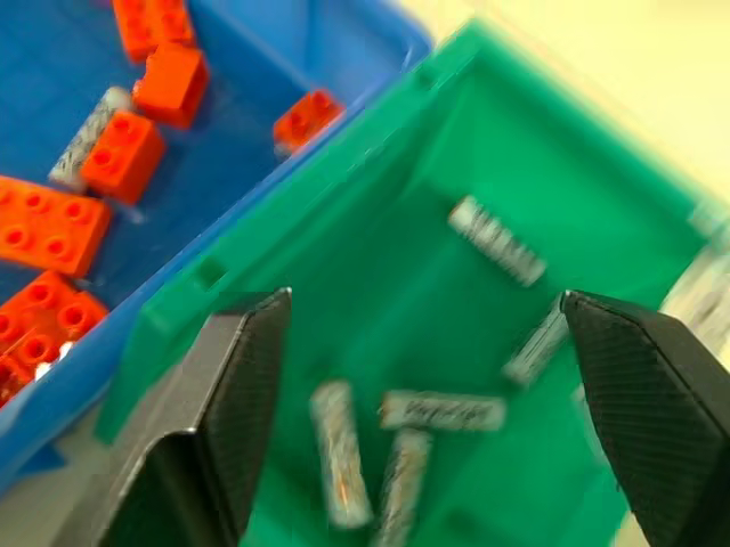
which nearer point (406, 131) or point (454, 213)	point (406, 131)
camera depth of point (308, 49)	0.203 m
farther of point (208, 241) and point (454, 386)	point (454, 386)
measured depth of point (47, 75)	0.209 m
